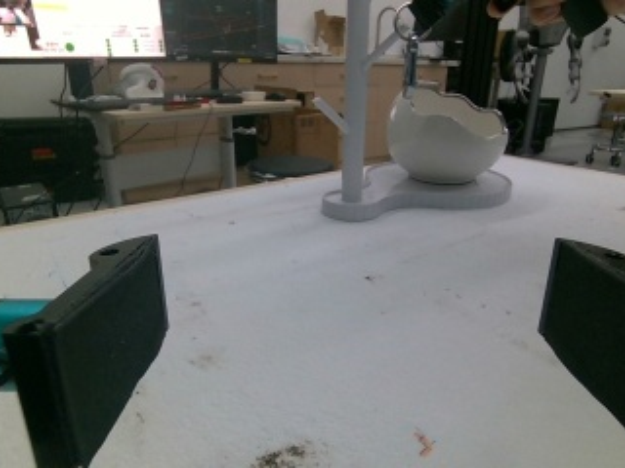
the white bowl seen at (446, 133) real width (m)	0.123
